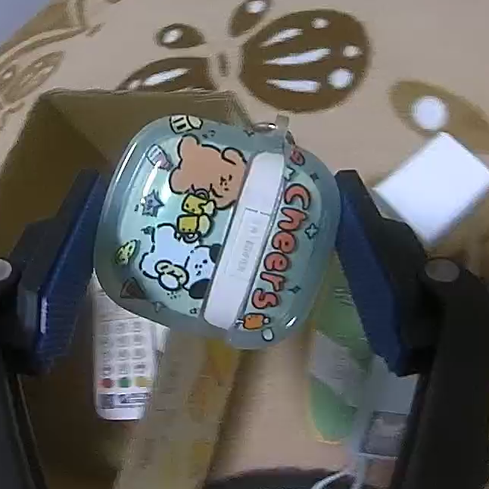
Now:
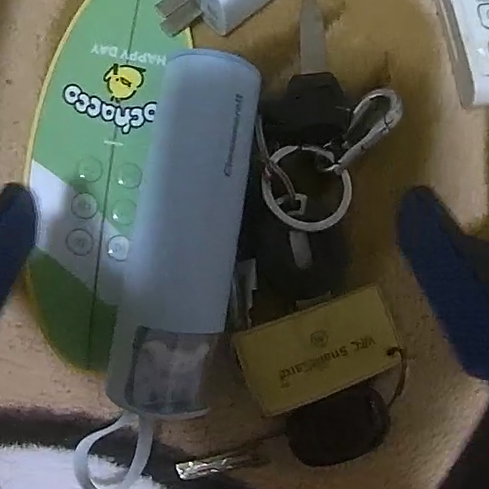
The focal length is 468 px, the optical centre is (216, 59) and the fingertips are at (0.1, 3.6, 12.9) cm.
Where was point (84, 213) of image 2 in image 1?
[342, 356]
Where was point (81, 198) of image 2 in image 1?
[341, 349]
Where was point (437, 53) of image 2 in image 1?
out of view
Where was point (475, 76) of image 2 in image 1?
out of view
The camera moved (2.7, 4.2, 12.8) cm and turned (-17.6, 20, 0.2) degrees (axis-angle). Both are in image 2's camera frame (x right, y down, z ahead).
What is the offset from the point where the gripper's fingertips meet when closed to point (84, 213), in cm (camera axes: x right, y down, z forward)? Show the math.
In image 1: (342, 356)
Lens distortion: too large to triangulate
Depth by eye ≈ 13.6 cm
Right of the camera ≈ -4.1 cm
Down from the camera ≈ 4.8 cm
From the fingertips = (right, down, depth) - fingertips = (-4.1, 4.8, 13.6) - (0.1, 3.6, 12.9) = (-4.2, 1.2, 0.7) cm
Would the fingertips close on that exact spot? maybe
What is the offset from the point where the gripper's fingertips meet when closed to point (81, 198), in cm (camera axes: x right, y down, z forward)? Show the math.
In image 1: (341, 349)
Lens distortion: too large to triangulate
Depth by eye ≈ 13.7 cm
Right of the camera ≈ -4.2 cm
Down from the camera ≈ 4.3 cm
From the fingertips = (right, down, depth) - fingertips = (-4.2, 4.3, 13.7) - (0.1, 3.6, 12.9) = (-4.3, 0.7, 0.8) cm
Would the fingertips close on that exact spot? maybe
